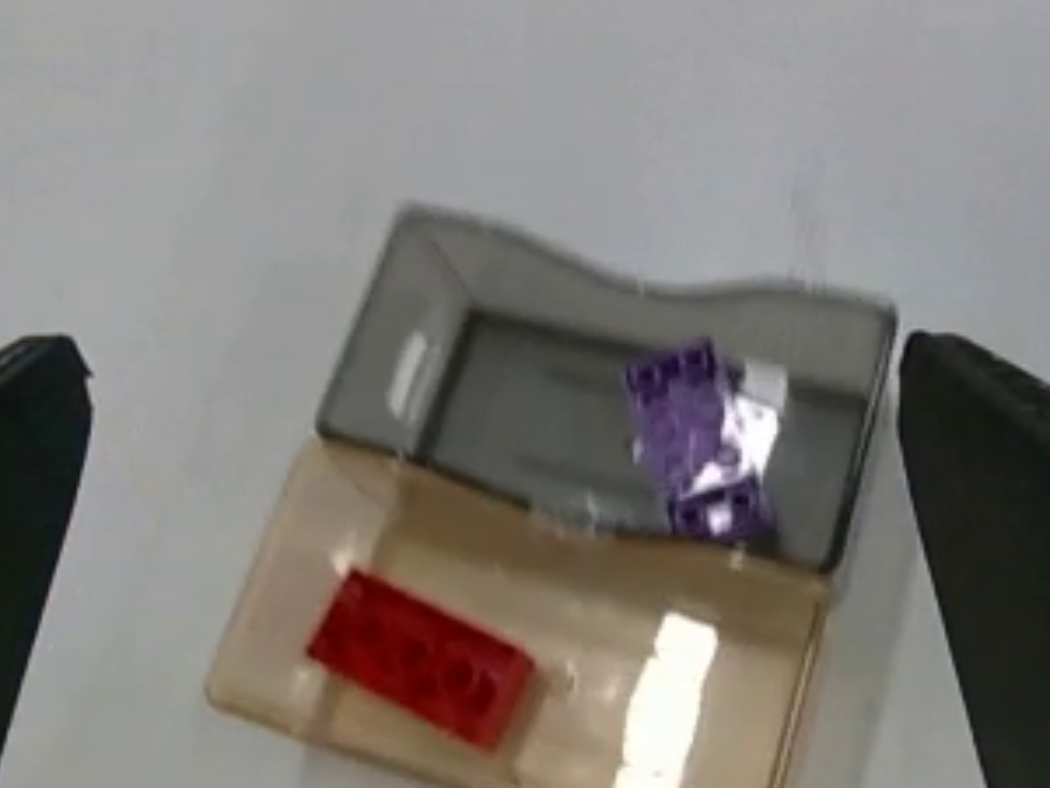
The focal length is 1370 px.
**Question:** How much jaw opening does the flat red brick at [425, 656] require? Roughly is fine.
**Answer:** 31 millimetres

**Question:** Need the closer of the smoky grey bin at [460, 372] and the amber bin at [701, 775] to the camera.
**Answer:** The amber bin

**Question:** how far away is the purple brick at [701, 439] from the smoky grey bin at [460, 372]
Roughly is fine.
**Answer:** 95 millimetres

